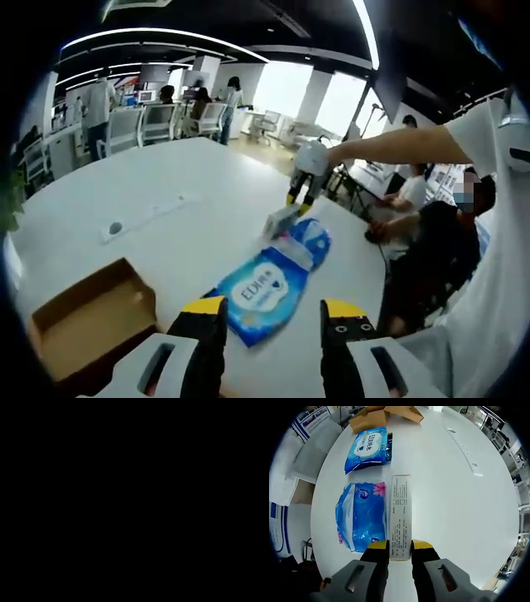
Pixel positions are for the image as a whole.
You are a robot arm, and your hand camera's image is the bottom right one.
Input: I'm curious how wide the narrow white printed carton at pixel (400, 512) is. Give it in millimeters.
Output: 25mm
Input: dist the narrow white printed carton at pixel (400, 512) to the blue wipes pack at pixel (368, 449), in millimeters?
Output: 183mm
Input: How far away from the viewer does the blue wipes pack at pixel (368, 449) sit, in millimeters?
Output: 176mm
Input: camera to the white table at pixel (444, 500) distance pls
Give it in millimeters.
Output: 169mm
